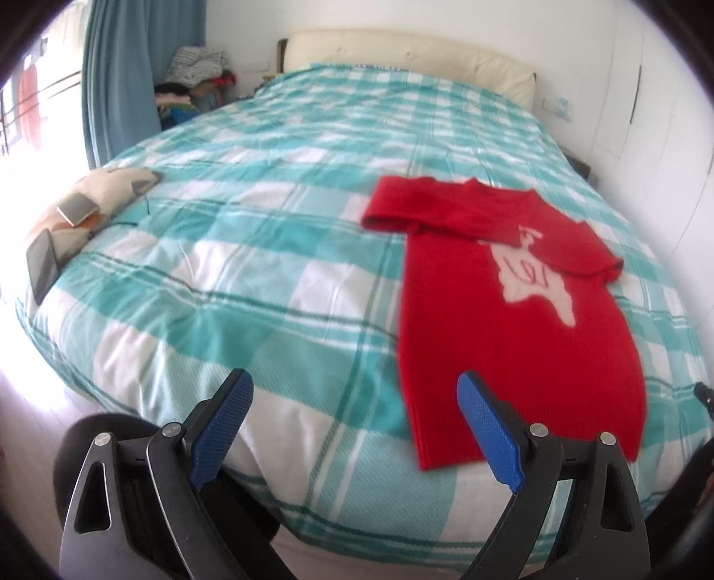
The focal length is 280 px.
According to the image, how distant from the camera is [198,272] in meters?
0.29

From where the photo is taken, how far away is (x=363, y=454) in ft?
0.54

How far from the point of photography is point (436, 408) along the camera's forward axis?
0.18m

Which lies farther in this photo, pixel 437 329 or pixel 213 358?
pixel 437 329

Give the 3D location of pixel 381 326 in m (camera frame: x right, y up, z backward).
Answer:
(0.025, -0.027, -0.252)

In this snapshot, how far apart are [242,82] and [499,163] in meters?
2.11

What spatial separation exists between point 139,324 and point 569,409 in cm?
41.8

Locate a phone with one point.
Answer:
(43, 268)

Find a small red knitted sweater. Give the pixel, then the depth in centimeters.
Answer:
[513,330], 24.4 centimeters

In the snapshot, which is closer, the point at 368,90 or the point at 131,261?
the point at 131,261

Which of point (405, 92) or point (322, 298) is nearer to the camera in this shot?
point (322, 298)

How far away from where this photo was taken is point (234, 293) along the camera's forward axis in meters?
0.27

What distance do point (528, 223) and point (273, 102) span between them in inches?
52.26

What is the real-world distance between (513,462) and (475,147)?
915mm

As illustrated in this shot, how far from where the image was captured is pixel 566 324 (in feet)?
0.83

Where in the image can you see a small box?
(76, 208)

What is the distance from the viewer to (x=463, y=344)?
0.763 feet

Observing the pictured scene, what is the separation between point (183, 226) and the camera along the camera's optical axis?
1.174 feet

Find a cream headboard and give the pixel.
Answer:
[402, 54]

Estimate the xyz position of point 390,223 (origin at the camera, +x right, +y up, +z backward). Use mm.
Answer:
(49, 100, -364)

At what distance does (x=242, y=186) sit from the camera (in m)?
0.43
